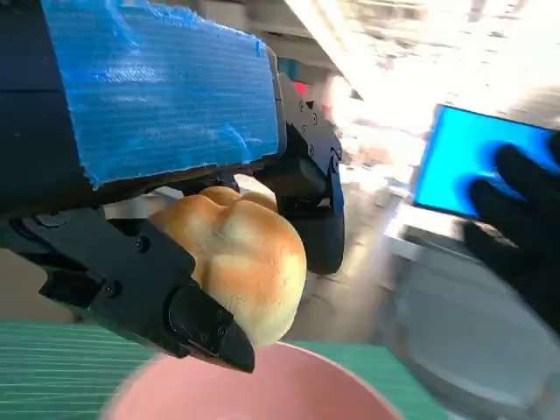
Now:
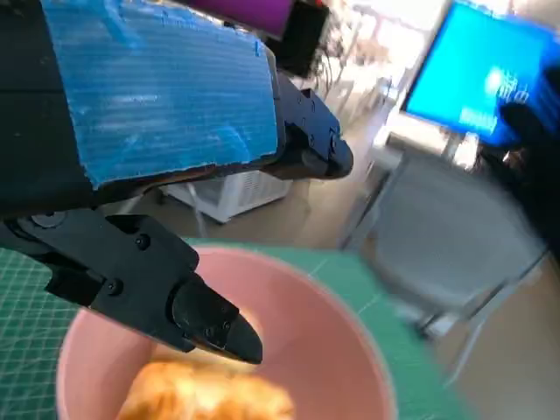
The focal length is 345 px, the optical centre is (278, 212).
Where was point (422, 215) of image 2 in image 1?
[451, 305]
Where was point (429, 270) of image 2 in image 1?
[472, 368]
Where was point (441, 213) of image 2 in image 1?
[471, 301]
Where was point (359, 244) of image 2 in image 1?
[389, 342]
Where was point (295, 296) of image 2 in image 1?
[320, 384]
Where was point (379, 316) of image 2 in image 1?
[418, 414]
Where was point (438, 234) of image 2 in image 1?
[474, 325]
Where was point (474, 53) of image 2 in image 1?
[471, 147]
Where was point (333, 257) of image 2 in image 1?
[361, 350]
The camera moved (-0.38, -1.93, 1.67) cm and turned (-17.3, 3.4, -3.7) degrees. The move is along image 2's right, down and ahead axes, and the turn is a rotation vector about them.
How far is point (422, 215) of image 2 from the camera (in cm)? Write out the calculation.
Same point in image 1: (451, 305)
Lens distortion: small
With the camera's turn undone = (451, 305) rotated by (17.3, -3.4, 3.7) degrees = (417, 207)
Shift in y = 207 − 215 = -8 px, too small to triangulate
Estimated depth ≈ 102.5 cm
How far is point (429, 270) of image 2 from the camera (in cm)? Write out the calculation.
Same point in image 1: (472, 368)
Lens distortion: small
With the camera's turn undone = (472, 368) rotated by (17.3, -3.4, 3.7) degrees = (425, 262)
Shift in y = 262 − 270 = -8 px, too small to triangulate
Estimated depth ≈ 110.6 cm
